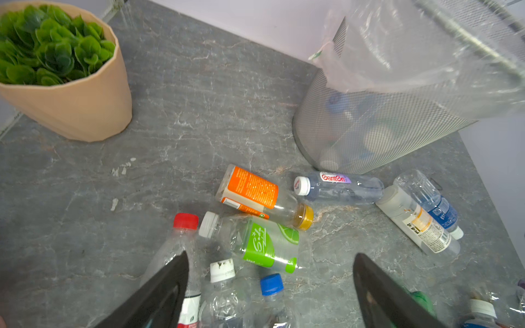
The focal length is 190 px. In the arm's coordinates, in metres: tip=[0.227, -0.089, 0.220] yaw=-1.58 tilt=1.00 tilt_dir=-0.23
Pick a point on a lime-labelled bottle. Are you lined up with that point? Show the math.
Lime-labelled bottle: at (272, 245)
Going straight down, the gripper lands at: (221, 269)
Error right in the picture ≈ 0.064 m
Error up in the picture ≈ 0.028 m
Picture right, in the arm's axes = (cos(yaw), sin(yaw)) = (cos(-1.58), sin(-1.58)) = (-0.009, -1.000)
Picture up, in the arm's axes = (-sin(yaw), cos(yaw)) = (1.000, -0.009)
Move = error right · picture right + error up · picture up = 0.064 · (-0.009, -1.000) + 0.028 · (1.000, -0.009) = (0.027, -0.064) m
Goal = tip + move = (0.227, -0.089) + (0.027, -0.064) = (0.254, -0.153) m
Distance to move = √(0.027² + (-0.064)²) = 0.069 m
Lined up (within 0.02 m)? 0.069 ≥ 0.02, so no
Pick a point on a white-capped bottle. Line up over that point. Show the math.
White-capped bottle: at (405, 212)
Going straight down, the gripper lands at: (221, 269)
Error right in the picture ≈ 0.346 m
Error up in the picture ≈ 0.090 m
Picture right, in the arm's axes = (cos(yaw), sin(yaw)) = (cos(-1.58), sin(-1.58)) = (-0.009, -1.000)
Picture up, in the arm's axes = (-sin(yaw), cos(yaw)) = (1.000, -0.009)
Move = error right · picture right + error up · picture up = 0.346 · (-0.009, -1.000) + 0.090 · (1.000, -0.009) = (0.087, -0.347) m
Goal = tip + move = (0.227, -0.089) + (0.087, -0.347) = (0.314, -0.436) m
Distance to move = √(0.087² + (-0.347)²) = 0.358 m
Lined up before moving (within 0.02 m)? 0.358 ≥ 0.02, so no
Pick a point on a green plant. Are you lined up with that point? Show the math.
Green plant: at (55, 48)
Going straight down, the gripper lands at: (221, 269)
Error right in the picture ≈ -0.216 m
Error up in the picture ≈ 0.207 m
Picture right, in the arm's axes = (cos(yaw), sin(yaw)) = (cos(-1.58), sin(-1.58)) = (-0.009, -1.000)
Picture up, in the arm's axes = (-sin(yaw), cos(yaw)) = (1.000, -0.009)
Move = error right · picture right + error up · picture up = -0.216 · (-0.009, -1.000) + 0.207 · (1.000, -0.009) = (0.209, 0.214) m
Goal = tip + move = (0.227, -0.089) + (0.209, 0.214) = (0.436, 0.125) m
Distance to move = √(0.209² + 0.214²) = 0.299 m
Lined up (within 0.02 m)? 0.299 ≥ 0.02, so no
